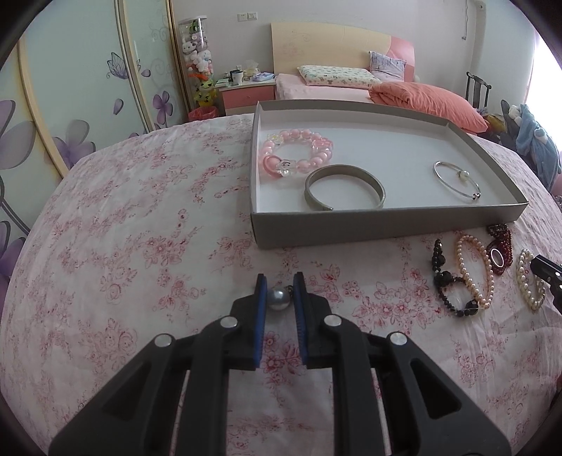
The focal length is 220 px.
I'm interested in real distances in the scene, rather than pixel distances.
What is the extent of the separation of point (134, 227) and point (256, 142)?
140 mm

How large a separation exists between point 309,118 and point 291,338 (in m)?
0.262

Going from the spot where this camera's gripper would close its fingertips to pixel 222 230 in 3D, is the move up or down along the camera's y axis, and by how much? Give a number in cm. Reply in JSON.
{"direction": "up", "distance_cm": 3.4}

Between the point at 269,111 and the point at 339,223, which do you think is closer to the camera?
the point at 339,223

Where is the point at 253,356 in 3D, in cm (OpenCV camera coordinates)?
(-0.9, 4.4, 6.5)

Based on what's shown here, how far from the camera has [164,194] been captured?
189 millimetres

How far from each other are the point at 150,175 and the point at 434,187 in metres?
0.316

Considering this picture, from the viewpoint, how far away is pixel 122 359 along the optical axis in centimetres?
9.2

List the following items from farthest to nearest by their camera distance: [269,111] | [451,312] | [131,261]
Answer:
[269,111], [131,261], [451,312]

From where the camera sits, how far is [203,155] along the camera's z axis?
0.229 m

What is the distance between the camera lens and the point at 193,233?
0.515 feet

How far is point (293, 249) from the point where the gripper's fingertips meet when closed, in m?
0.028

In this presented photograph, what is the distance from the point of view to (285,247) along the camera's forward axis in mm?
146

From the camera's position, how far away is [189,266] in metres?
0.139

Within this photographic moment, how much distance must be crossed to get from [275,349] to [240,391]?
0.105ft

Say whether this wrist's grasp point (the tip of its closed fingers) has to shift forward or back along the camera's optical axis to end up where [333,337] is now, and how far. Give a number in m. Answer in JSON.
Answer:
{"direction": "back", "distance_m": 0.060}

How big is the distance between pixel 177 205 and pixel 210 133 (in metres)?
0.141

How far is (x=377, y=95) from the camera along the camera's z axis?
1140 mm

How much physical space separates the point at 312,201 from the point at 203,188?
10.1 centimetres

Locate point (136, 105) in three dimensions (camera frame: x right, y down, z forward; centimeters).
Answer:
(-89.4, -77.5, 95.8)

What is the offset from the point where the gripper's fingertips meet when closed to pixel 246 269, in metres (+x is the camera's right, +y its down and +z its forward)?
(-0.021, -0.008, 0.006)

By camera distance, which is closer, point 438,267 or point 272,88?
point 438,267

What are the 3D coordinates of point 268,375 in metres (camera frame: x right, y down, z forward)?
(-0.006, 0.077, 0.095)

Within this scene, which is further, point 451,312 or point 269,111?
point 269,111

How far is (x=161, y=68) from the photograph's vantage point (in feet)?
3.749

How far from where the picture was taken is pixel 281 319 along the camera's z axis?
11.6 centimetres

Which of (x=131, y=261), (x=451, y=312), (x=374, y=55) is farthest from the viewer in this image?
(x=374, y=55)
